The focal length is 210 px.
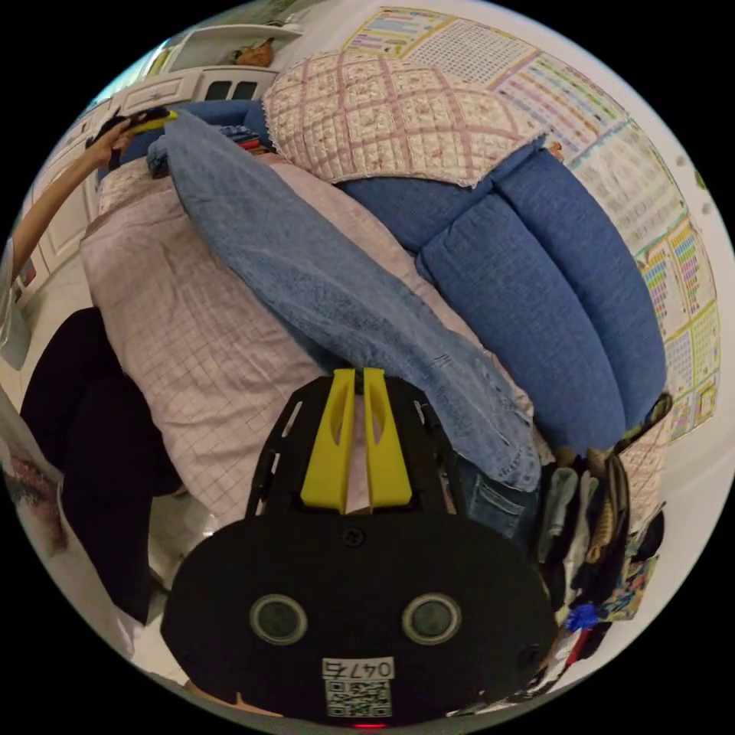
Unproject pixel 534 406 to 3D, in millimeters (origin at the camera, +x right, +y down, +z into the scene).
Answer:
(696, 133, 753)

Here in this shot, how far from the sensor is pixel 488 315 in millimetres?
693

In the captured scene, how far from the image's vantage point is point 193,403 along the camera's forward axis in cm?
30.0

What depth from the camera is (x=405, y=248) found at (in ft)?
2.633

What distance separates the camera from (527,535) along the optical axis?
422mm

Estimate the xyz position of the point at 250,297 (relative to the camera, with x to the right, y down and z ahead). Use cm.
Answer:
(-27.3, -17.5, 42.4)

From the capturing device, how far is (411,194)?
2.064 ft

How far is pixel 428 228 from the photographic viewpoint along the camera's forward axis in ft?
2.318

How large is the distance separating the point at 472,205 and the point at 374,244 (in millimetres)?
419

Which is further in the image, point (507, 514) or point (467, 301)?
point (467, 301)

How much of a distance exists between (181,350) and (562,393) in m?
1.203

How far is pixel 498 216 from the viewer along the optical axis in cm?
56.2

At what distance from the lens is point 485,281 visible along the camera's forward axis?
0.643 meters

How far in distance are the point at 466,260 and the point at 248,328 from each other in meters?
0.711

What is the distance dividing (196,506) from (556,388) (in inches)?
44.63

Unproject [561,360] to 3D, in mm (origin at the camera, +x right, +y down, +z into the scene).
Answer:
(732, -56, 627)

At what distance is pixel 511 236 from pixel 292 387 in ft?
2.744

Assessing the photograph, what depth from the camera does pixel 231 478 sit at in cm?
29.0

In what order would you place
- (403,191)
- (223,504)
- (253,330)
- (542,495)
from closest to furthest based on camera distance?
(223,504)
(253,330)
(542,495)
(403,191)

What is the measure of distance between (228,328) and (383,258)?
1.891 ft

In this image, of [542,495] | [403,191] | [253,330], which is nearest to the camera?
[253,330]

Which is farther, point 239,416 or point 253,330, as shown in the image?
point 253,330

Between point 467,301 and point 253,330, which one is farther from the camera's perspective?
point 467,301
